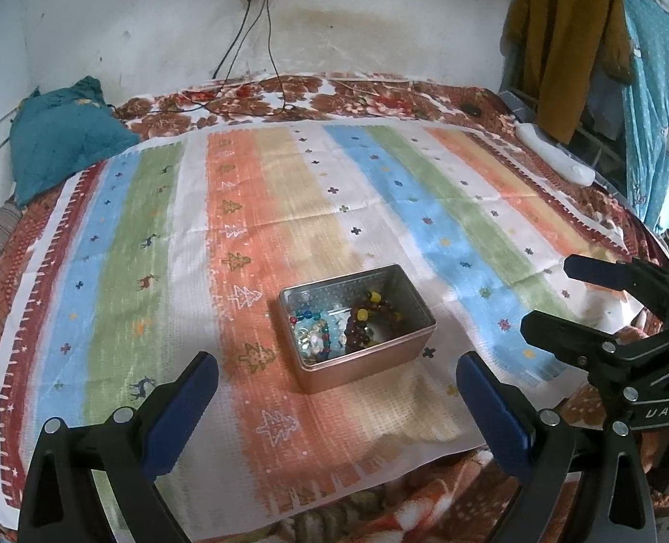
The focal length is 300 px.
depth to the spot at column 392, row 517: 13 centimetres
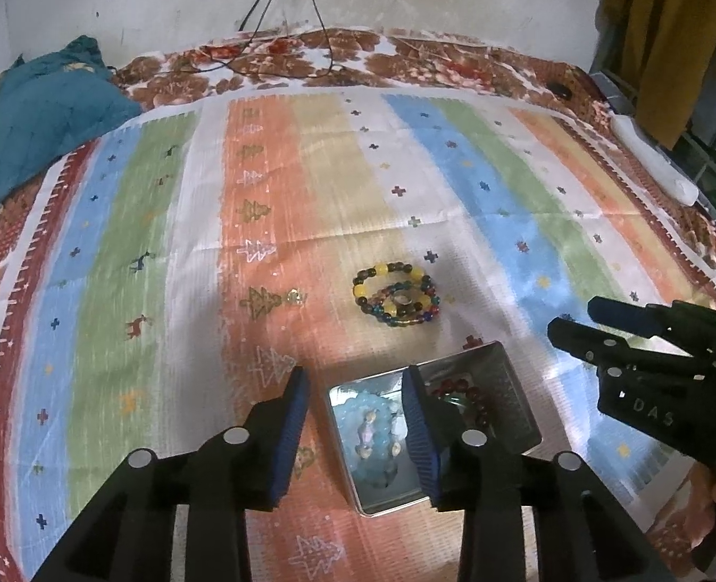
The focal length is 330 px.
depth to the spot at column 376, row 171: 44 centimetres
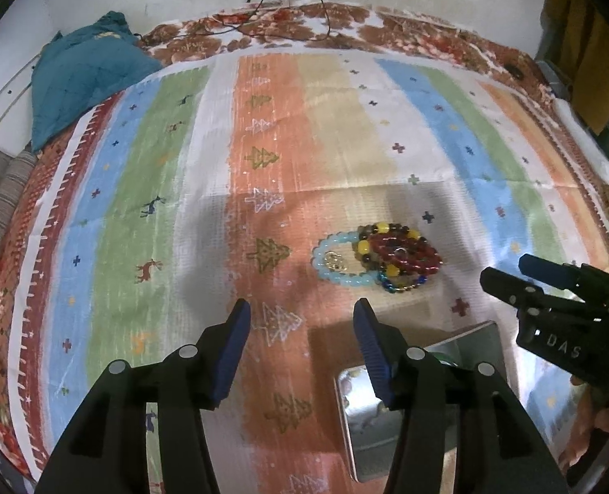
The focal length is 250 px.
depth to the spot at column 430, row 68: 47 centimetres
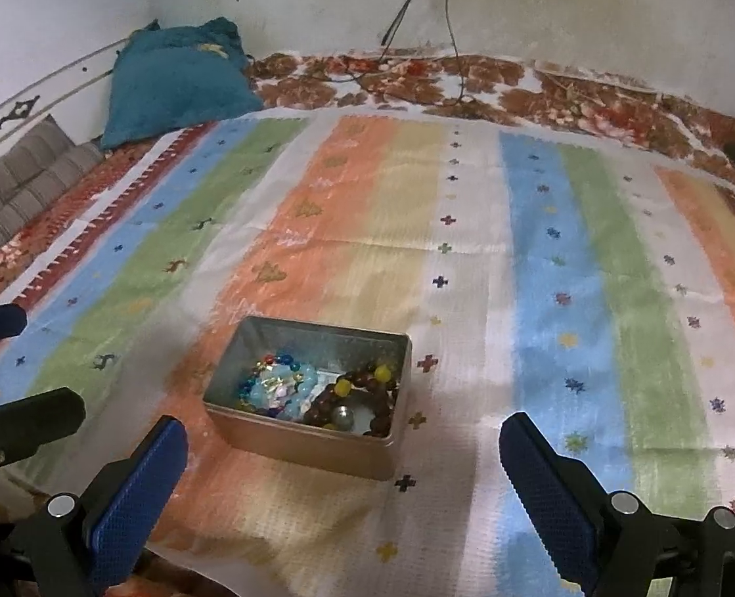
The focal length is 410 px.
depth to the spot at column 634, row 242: 47 centimetres
